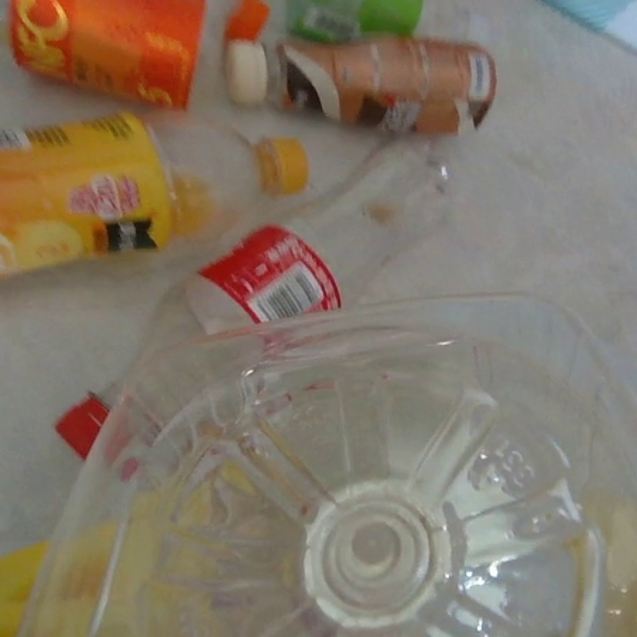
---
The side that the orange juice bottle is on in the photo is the left.
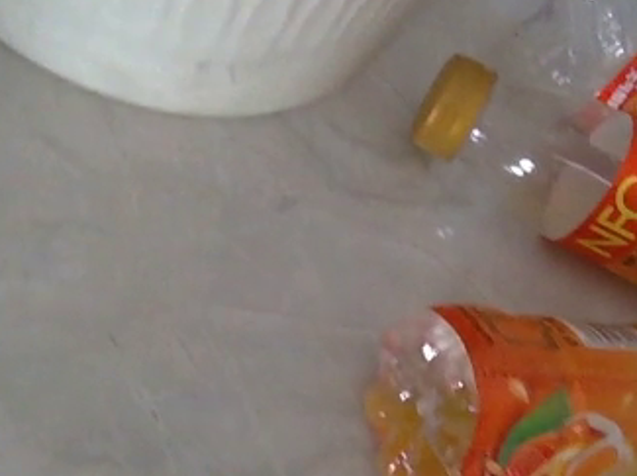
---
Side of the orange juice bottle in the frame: right.
